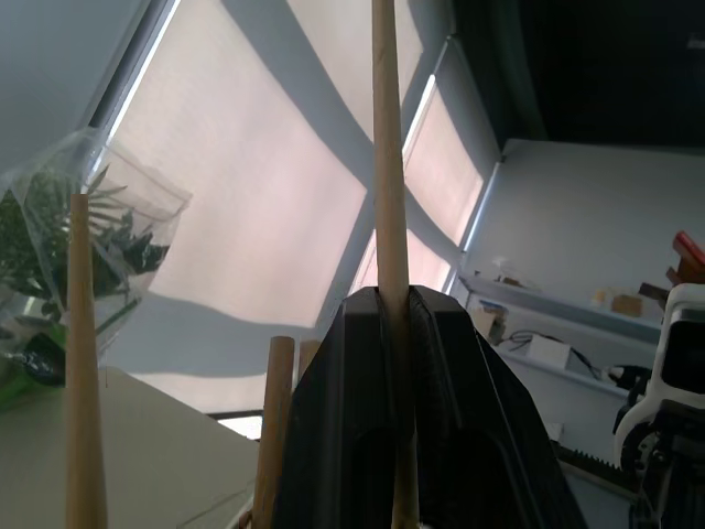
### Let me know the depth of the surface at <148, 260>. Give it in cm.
roughly 54.5 centimeters

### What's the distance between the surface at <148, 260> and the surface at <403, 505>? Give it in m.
roughly 0.536 meters

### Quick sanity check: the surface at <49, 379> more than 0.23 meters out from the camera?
yes

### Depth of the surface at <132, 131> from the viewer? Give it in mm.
roughly 905 millimeters

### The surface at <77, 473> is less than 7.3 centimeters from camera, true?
no

